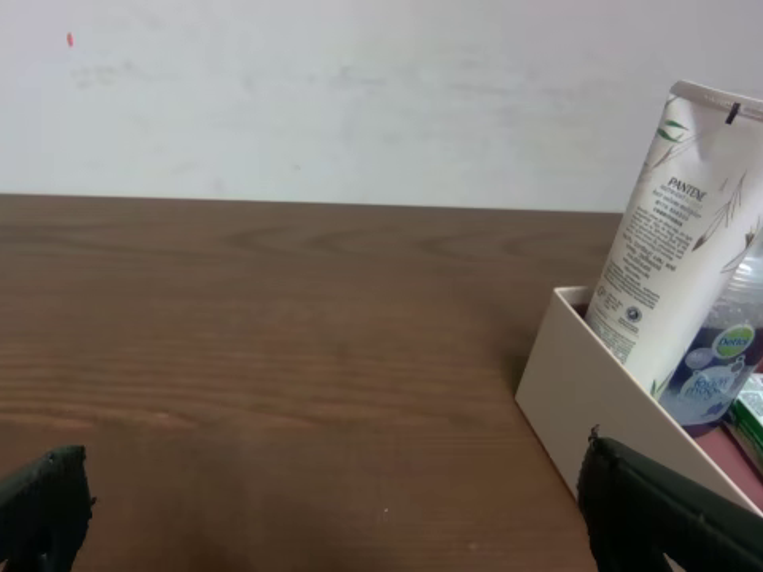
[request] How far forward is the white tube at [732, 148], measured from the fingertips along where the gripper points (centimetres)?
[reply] 14.7 centimetres
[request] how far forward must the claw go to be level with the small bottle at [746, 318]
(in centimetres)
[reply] 17.1 centimetres
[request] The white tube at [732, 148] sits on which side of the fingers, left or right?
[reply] Right
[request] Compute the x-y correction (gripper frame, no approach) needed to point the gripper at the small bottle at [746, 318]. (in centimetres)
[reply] 22.9 centimetres right and 6.5 centimetres down
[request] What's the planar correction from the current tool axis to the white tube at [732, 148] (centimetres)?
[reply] 17.1 centimetres right and 3.0 centimetres up
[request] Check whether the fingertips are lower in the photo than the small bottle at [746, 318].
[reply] Yes
